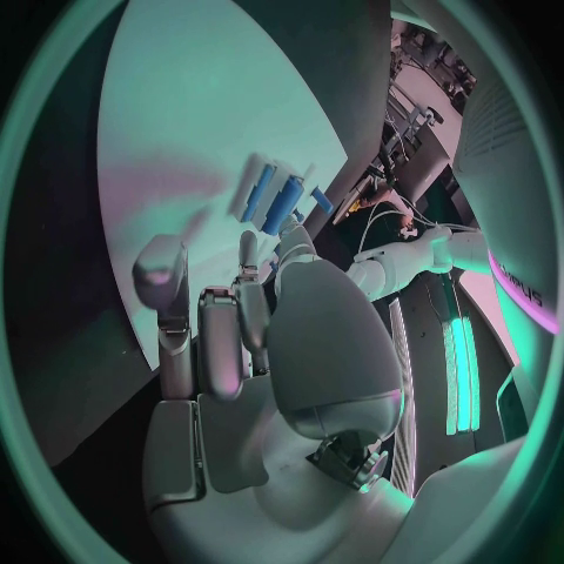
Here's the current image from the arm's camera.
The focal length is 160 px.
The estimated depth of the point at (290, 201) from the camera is 16.0 cm.
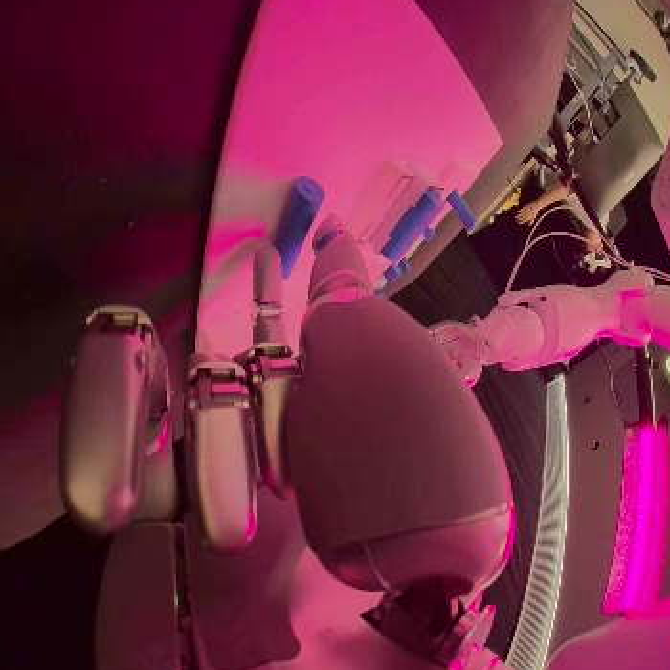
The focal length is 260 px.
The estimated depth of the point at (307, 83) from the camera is 7.4 cm.
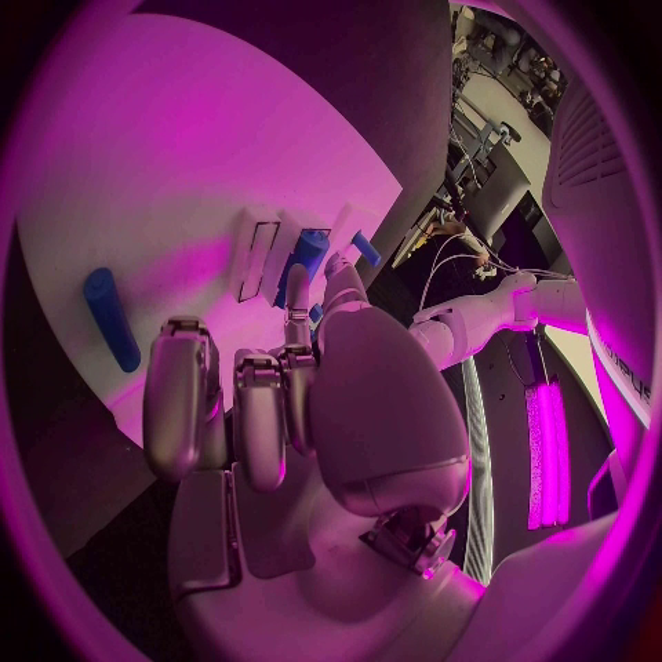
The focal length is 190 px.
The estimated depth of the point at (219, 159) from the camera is 6.2 cm.
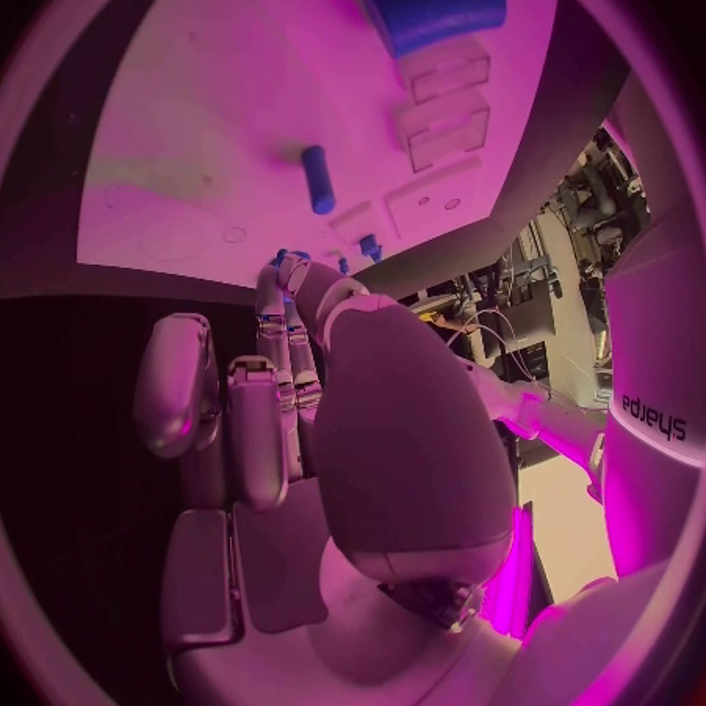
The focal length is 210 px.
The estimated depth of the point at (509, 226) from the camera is 35.5 cm.
